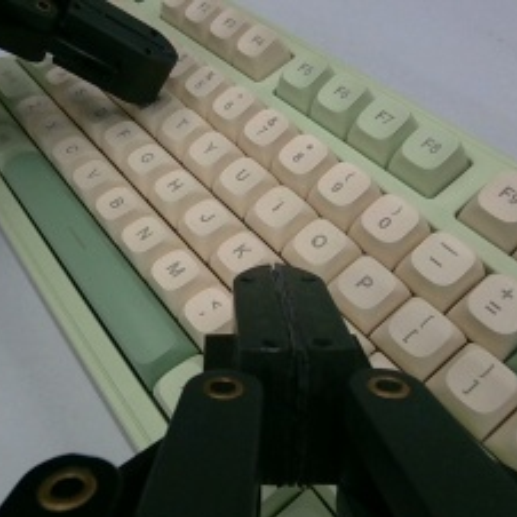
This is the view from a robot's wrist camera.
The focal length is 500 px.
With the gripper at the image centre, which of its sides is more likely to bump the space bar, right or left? left
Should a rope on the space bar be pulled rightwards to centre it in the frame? yes
